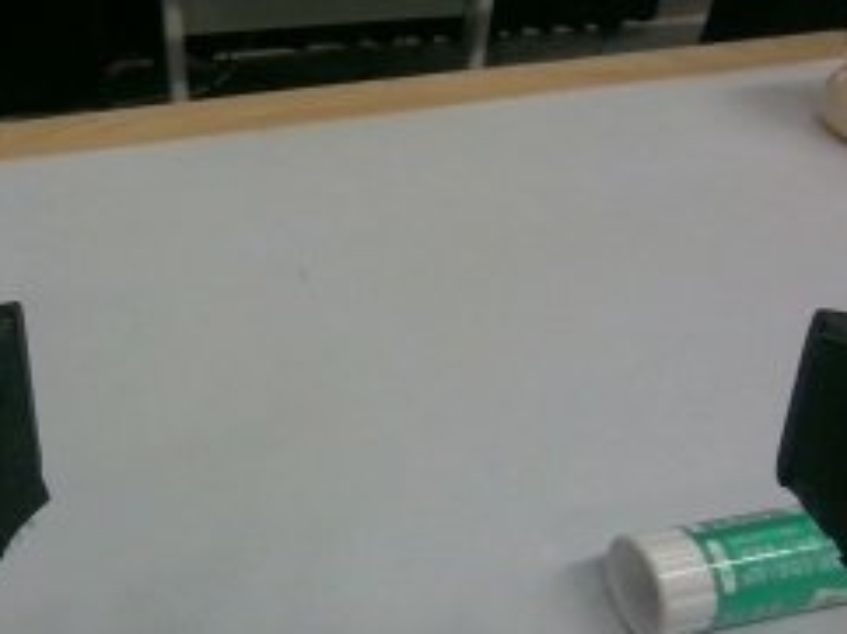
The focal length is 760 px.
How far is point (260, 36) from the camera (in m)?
2.006
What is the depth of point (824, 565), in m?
0.188
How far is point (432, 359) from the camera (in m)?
0.277
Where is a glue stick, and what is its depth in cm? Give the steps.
Location: (729, 572)
Edge pixels: (729, 521), (749, 621)
Size in pixels = √((749 − 729)² + (621 − 521)²) = 102 px
Actual size ≈ 2.4 cm
Depth = focal length × actual size / size in pixels = 760 × 2.4 / 102 = 17.9 cm
